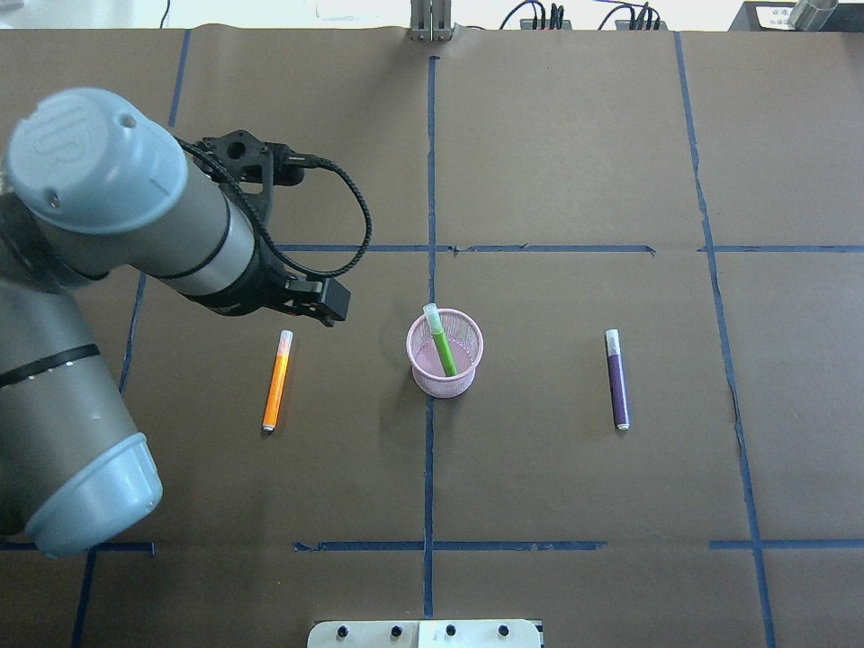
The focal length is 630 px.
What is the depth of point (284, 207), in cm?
91.6
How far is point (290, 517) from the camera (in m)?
0.766
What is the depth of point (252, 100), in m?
0.985
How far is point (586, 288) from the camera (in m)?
0.876
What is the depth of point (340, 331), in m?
0.851
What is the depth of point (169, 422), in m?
0.803
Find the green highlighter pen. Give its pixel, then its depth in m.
(431, 313), 0.751 m
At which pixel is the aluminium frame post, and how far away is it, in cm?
(430, 20), 99.2 cm
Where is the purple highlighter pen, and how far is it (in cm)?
(618, 385), 81.8 cm
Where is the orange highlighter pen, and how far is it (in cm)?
(284, 343), 84.1 cm
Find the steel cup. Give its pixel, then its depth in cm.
(807, 15), 107.3 cm
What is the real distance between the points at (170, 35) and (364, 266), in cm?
53.6
